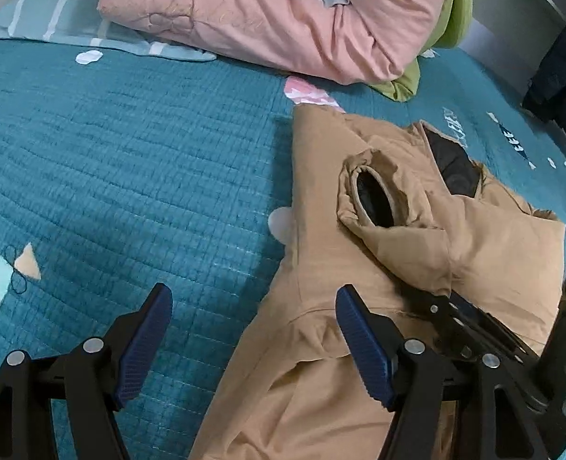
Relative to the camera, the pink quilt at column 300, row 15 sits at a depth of 269 millimeters.
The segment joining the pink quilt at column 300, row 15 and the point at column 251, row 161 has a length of 192 millimeters.
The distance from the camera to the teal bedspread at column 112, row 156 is 232 millimeters.
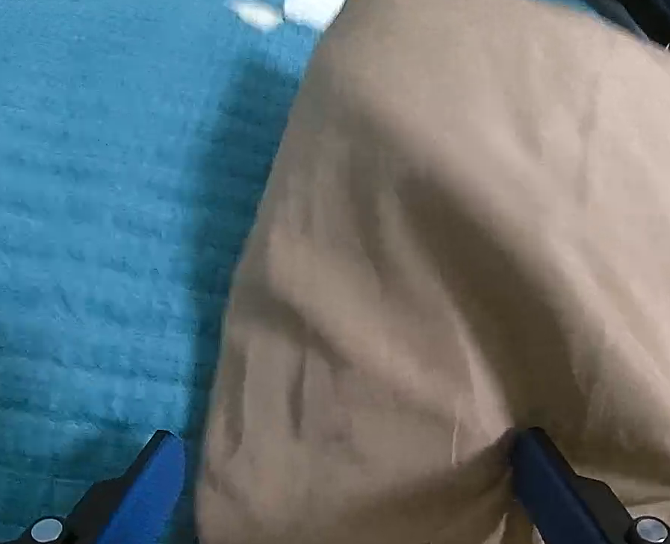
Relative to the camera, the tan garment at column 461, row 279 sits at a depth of 117 millimeters.
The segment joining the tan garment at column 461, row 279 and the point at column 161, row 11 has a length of 235 millimeters.
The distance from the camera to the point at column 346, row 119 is 136 millimeters.
